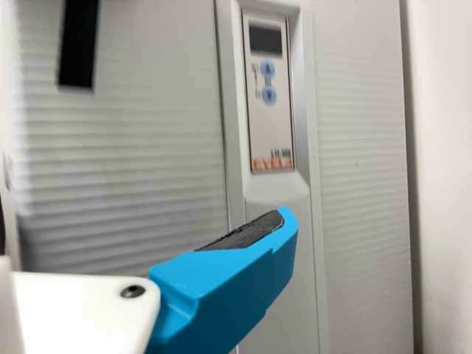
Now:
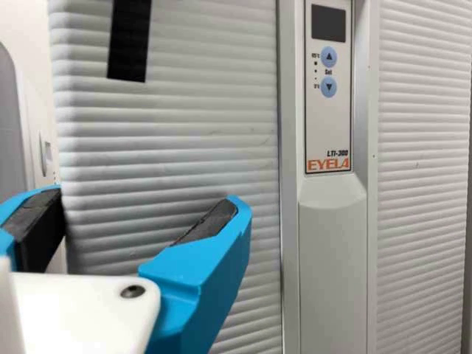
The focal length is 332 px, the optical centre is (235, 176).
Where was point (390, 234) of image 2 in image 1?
[334, 228]
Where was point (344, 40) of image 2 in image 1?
[280, 56]
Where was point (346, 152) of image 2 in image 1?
[289, 153]
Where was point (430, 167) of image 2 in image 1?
[369, 166]
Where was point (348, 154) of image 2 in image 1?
[291, 155]
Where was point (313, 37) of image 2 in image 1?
[251, 52]
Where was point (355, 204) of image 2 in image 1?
[299, 200]
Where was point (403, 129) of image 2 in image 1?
[340, 132]
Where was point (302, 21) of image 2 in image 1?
[241, 38]
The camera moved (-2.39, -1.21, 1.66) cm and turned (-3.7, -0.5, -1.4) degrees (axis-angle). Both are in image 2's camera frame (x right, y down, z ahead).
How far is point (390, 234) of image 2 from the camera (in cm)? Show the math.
In image 1: (334, 228)
Lens distortion: small
Corrected for the turn = (334, 228) rotated by (3.7, 0.5, 1.4) degrees = (335, 209)
Disparity in x = 335 - 390 = -55 px
Pixels from centre = 335 - 235 = 100 px
Depth = (focal length * move right - pixels from centre * move ahead) / disparity = (332 * (-2.39) - 100 * 1.66) / (-55) = (-793.48 - 166) / (-55) = -959.48 / (-55) = 17.4 cm
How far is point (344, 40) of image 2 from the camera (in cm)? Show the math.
In image 1: (280, 56)
Lens distortion: small
Corrected for the turn = (280, 56) rotated by (3.7, 0.5, 1.4) degrees = (287, 32)
Disparity in x = 287 - 344 = -57 px
Pixels from centre = 287 - 235 = 52 px
Depth = (focal length * move right - pixels from centre * move ahead) / disparity = (332 * (-2.39) - 52 * 1.66) / (-57) = (-793.48 - 86.32) / (-57) = -879.8 / (-57) = 15.4 cm
